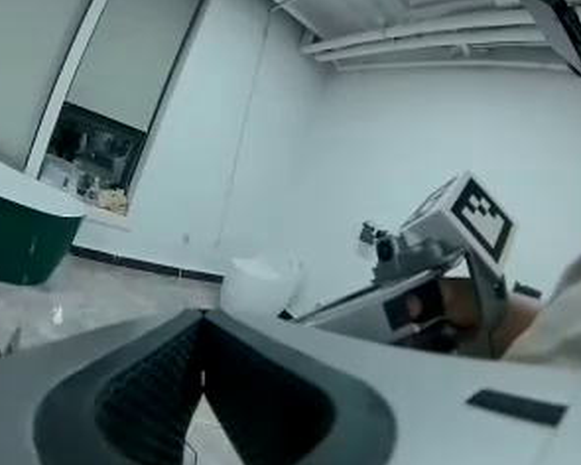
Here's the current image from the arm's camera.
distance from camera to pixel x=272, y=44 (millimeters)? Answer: Approx. 2486 millimeters
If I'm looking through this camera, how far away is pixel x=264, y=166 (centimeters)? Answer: Approx. 284.7 centimeters
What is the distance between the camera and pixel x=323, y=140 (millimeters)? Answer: Approx. 2894 millimeters
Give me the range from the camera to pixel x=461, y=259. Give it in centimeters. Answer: Approx. 21.1 centimeters
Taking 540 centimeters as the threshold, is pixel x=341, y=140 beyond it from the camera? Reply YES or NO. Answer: NO
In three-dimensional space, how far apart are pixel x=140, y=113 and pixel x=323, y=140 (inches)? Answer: Approx. 69.0 inches
